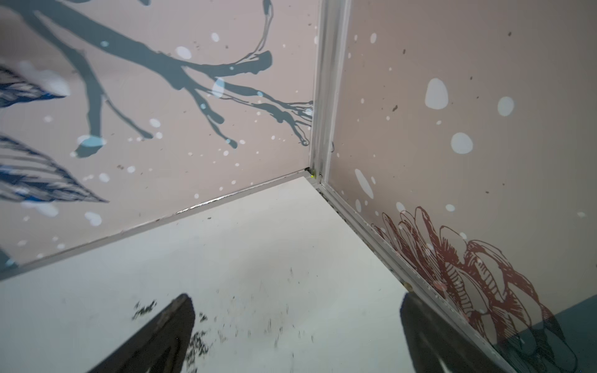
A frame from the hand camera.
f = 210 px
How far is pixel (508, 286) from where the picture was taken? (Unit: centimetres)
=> 25.1
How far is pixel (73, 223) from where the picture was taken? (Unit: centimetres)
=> 35.1
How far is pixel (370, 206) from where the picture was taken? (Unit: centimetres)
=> 43.5
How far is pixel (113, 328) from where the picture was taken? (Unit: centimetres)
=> 26.3
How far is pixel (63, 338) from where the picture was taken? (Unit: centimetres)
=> 25.3
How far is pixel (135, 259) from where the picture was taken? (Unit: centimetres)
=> 33.3
